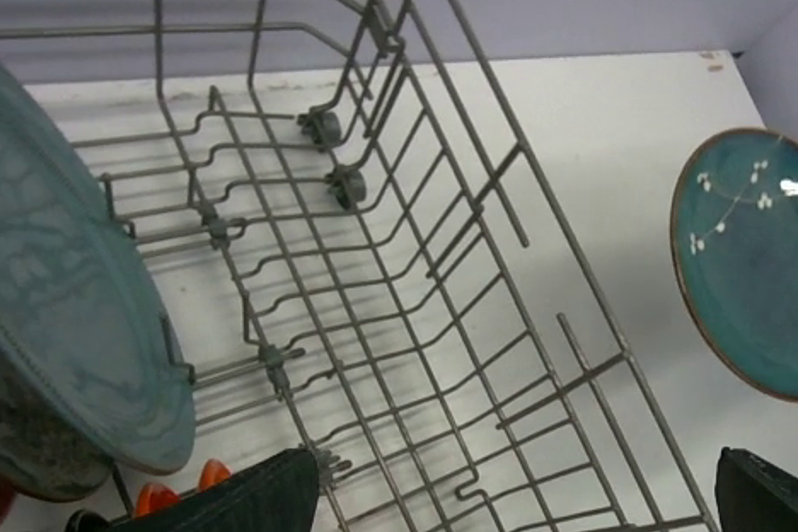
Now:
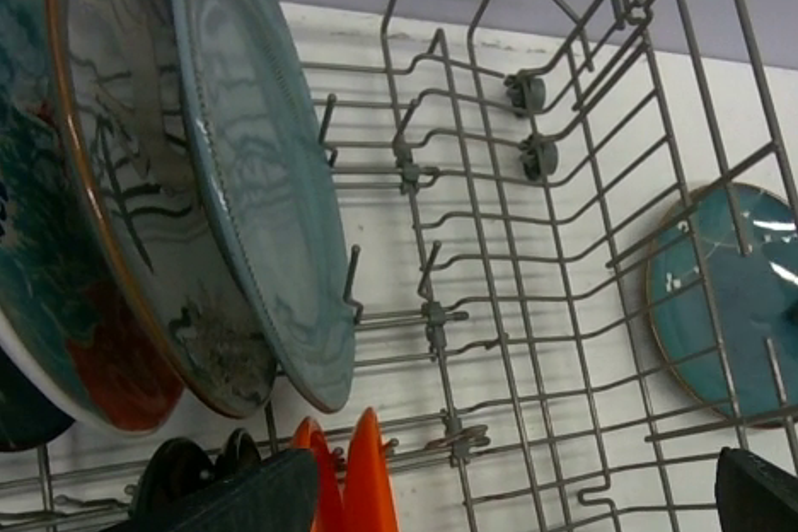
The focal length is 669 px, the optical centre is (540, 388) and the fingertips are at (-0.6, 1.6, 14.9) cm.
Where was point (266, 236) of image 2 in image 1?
[65, 328]
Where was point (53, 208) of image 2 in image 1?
out of view
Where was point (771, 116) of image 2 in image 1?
[511, 117]
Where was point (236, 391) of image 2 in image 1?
[68, 476]
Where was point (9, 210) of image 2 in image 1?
out of view
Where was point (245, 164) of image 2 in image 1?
[31, 259]
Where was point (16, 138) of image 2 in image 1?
out of view
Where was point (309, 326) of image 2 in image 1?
[137, 398]
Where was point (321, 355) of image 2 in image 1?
[155, 423]
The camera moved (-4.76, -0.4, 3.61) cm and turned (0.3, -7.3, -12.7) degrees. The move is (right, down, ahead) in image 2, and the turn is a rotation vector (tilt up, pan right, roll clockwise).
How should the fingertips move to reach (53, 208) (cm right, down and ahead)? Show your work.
Match in image 1: out of view, so can't triangulate
Depth by eye ≈ 25.3 cm
Right of the camera ≈ -18.7 cm
Down from the camera ≈ -6.9 cm
From the fingertips = (right, down, depth) − fingertips = (-18.7, -6.9, 25.3) − (-0.6, 1.6, 14.9) = (-18.1, -8.5, 10.4) cm
Between the fingers? no
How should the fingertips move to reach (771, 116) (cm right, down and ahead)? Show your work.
Match in image 1: (511, 117)
Lens distortion: small
Corrected for the turn = (511, 117) rotated by (-0.3, 7.3, 12.7) degrees = (656, 129)
Parallax in x = 656 − 771 = -115 px
Pixels from centre = 656 − 540 = 116 px
Depth = (focal length × move right − pixels from centre × move ahead) / parallax = (669 × (-4.76) − 116 × 3.61) / (-115) = (-3184.44 − 418.76) / (-115) = -3603.2 / (-115) = 31.3 cm
Right of the camera ≈ 10.9 cm
Down from the camera ≈ -12.9 cm
From the fingertips = (right, down, depth) − fingertips = (10.9, -12.9, 31.3) − (-0.6, 1.6, 14.9) = (11.5, -14.5, 16.4) cm
Between the fingers? no
